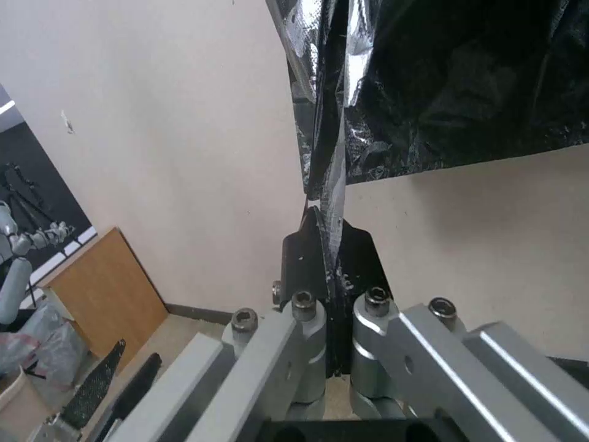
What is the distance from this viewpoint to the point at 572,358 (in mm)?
439

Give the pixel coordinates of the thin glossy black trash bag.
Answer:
[329, 147]

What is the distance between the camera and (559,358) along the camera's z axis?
0.449 m

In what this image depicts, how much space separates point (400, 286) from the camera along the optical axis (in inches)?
22.24
